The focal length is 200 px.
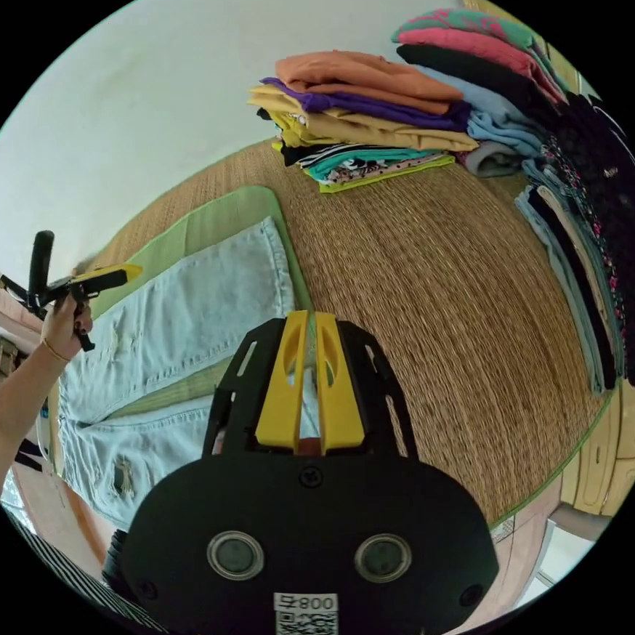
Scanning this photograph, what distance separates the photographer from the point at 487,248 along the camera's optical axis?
276 millimetres

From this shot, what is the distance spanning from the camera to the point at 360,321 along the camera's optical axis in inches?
11.07

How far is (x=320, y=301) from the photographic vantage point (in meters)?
0.305

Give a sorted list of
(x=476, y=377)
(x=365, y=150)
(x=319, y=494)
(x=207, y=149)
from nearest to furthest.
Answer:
1. (x=319, y=494)
2. (x=476, y=377)
3. (x=365, y=150)
4. (x=207, y=149)

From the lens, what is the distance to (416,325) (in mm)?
262

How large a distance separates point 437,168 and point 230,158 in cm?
68.7

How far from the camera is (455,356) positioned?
23.4 centimetres

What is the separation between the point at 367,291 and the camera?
29.5 cm

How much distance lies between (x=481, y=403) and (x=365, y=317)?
0.665 ft

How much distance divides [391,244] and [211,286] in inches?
13.24

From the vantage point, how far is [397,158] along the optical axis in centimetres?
32.6

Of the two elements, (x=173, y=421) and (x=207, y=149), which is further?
(x=207, y=149)

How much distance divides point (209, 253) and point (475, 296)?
0.505m

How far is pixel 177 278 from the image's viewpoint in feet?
1.281

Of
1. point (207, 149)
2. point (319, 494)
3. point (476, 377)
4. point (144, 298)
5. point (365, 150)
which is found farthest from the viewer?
point (207, 149)

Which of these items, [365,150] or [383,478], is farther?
[365,150]

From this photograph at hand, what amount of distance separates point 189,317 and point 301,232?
26.9cm

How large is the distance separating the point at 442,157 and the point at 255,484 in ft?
2.018

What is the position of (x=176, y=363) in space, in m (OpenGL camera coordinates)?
(-0.255, -0.083, -0.312)

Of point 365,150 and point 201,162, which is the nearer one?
point 365,150

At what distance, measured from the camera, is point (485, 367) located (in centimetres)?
21.7

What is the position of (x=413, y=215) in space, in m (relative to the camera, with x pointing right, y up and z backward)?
(0.179, 0.190, -0.331)

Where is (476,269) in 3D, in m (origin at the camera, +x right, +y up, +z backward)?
(0.260, 0.079, -0.268)
